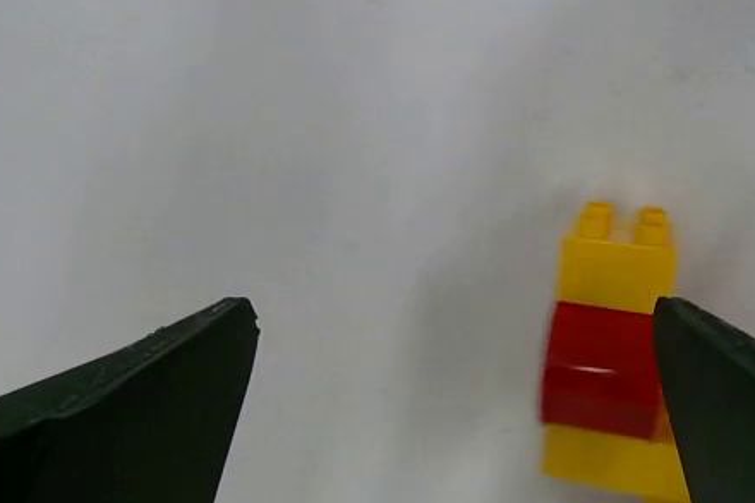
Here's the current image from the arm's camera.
**State whether the fingertips appear to the right or left of the red lego at (601,385) in the image.**
left

**Tell me, which is farther from the gripper's fingertips: the yellow lego at (616,265) or the yellow brick at (601,460)?**
the yellow brick

**Is the red lego at (601,385) down or up from the yellow lego at (616,265), going by the image?**
down

